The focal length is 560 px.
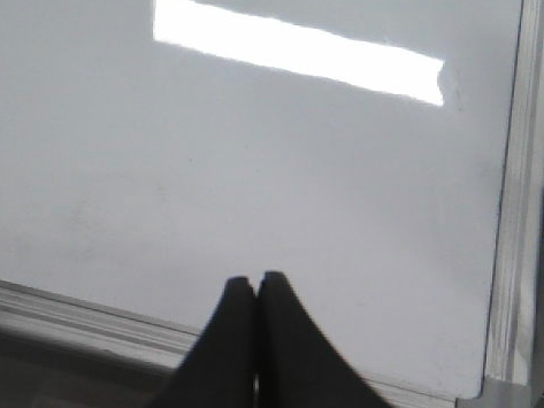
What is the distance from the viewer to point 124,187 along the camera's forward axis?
0.817 feet

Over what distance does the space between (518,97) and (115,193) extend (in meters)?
0.197

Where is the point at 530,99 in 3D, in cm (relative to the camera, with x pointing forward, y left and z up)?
(27.6, -12.6, 5.1)

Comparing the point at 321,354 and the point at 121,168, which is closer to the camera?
the point at 321,354

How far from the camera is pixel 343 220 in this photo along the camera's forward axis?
0.842 ft

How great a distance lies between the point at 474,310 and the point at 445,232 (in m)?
0.035

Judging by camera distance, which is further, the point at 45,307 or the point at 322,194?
the point at 322,194

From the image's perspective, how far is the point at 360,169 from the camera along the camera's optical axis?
26.3 centimetres

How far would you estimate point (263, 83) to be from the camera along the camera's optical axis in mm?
267

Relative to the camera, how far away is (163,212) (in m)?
0.249

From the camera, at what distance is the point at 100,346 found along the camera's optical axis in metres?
0.234

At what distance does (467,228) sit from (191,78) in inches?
5.74

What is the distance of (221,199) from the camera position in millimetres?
253

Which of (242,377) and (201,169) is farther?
(201,169)

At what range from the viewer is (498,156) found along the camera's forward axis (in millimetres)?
271

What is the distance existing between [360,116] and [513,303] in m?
0.106

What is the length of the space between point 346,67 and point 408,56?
3.2 cm

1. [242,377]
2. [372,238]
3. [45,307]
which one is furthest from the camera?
[372,238]

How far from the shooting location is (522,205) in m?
0.262

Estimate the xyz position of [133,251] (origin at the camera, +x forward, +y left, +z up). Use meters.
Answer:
(0.244, 0.060, -0.020)

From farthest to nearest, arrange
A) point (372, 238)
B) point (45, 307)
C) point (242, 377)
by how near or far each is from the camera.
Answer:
point (372, 238), point (45, 307), point (242, 377)

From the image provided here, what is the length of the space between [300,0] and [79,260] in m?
0.163

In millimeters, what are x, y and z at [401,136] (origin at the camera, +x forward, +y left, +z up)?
(269, -62, 32)
